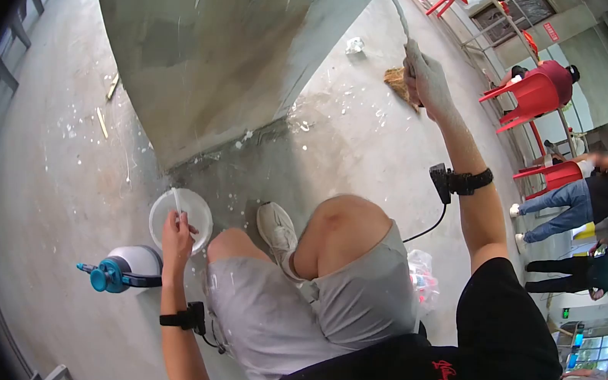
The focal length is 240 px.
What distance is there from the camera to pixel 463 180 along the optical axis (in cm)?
31.1

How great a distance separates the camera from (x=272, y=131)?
2.827ft

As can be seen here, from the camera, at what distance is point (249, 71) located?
46.1 centimetres

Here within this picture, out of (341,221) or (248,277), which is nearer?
(341,221)

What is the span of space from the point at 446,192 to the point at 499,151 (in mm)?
2262

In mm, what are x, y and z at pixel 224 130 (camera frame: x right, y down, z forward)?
(-249, -184, 685)

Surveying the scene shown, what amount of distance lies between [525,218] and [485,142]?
4.215 ft

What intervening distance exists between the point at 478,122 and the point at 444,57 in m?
0.71

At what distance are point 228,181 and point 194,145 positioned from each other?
0.565ft

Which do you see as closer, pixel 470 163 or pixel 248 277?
pixel 470 163

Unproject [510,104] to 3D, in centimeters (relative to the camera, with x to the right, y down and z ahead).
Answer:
(287.9, -125.2, 220.3)

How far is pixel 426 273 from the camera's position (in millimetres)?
913

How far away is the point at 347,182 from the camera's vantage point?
0.94 m

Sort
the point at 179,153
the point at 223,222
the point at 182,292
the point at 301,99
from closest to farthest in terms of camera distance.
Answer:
the point at 182,292, the point at 179,153, the point at 223,222, the point at 301,99

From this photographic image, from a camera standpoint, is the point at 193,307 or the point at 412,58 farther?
the point at 193,307

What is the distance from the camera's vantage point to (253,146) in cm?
82.3

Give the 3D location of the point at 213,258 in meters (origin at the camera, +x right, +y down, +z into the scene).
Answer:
(-0.193, 0.143, 0.457)

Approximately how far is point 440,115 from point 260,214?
1.932ft

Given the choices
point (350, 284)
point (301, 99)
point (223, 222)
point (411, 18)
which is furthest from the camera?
point (411, 18)

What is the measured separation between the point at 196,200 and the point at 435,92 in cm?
61.5

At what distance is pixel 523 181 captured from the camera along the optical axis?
6.322ft

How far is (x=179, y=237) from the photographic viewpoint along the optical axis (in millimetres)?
412

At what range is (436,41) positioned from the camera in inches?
68.94
